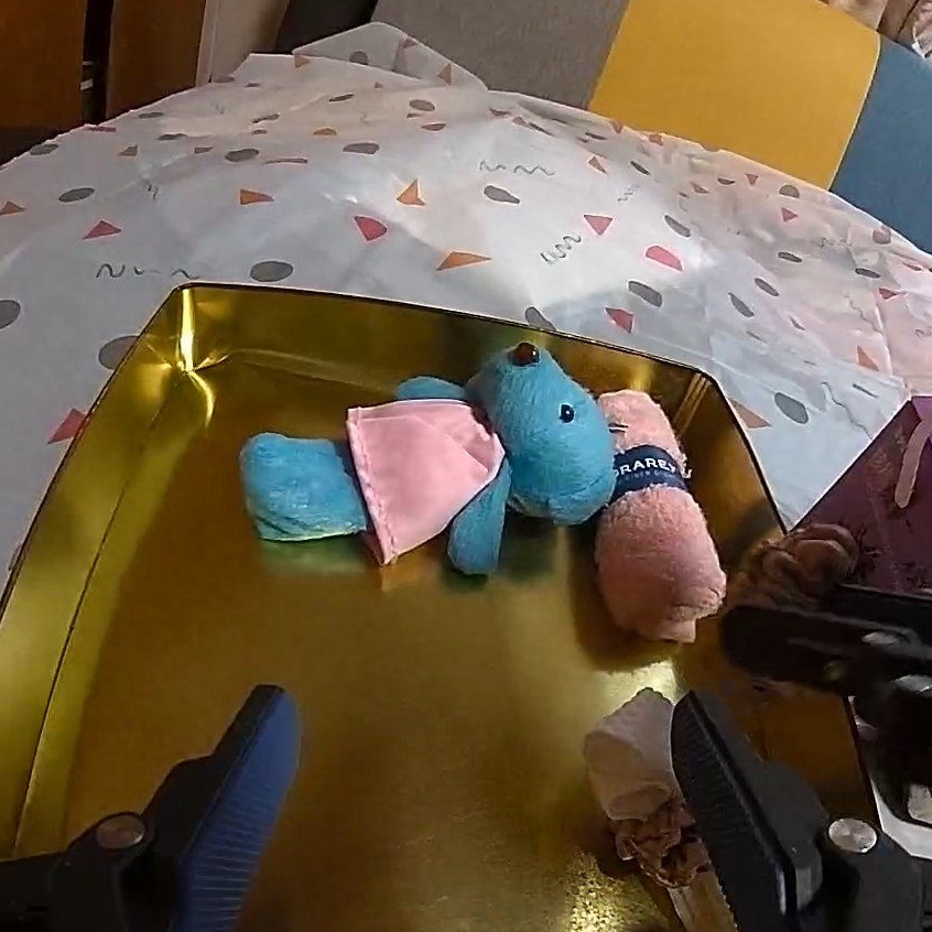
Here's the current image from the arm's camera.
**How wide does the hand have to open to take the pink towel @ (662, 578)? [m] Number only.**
0.044

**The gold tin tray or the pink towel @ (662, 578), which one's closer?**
gold tin tray

